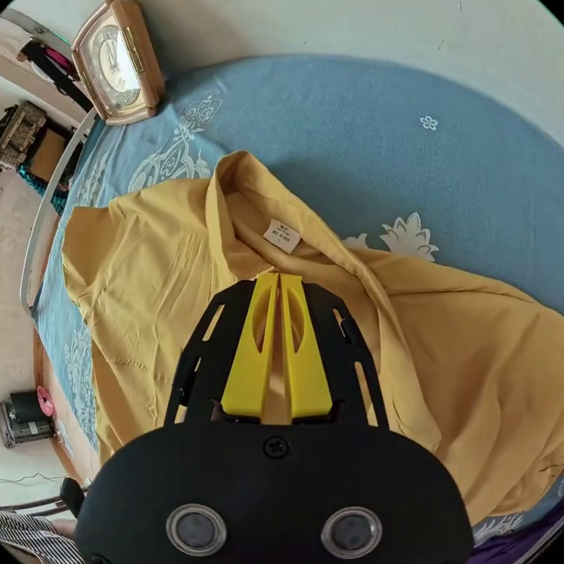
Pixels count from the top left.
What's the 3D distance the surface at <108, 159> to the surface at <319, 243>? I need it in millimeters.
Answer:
727
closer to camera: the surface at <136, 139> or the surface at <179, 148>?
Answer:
surface at <179, 148>
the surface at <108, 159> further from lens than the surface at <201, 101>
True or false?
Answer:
True
